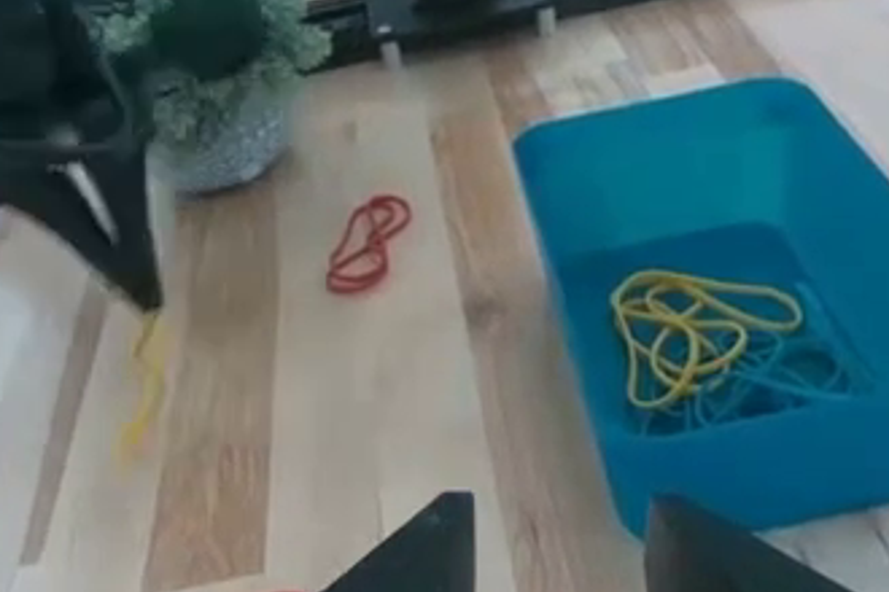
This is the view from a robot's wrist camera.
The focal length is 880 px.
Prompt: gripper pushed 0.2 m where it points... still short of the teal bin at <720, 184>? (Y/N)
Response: Y

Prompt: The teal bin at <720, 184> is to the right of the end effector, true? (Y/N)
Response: Y

